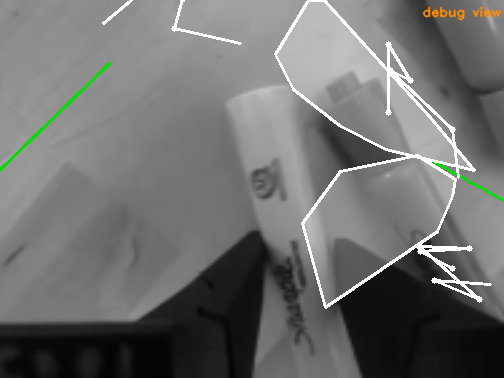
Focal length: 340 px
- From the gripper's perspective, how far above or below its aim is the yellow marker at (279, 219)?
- up: 1.8 centimetres
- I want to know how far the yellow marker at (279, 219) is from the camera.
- 8.9 centimetres
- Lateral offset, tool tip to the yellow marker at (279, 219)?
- left: 0.7 centimetres
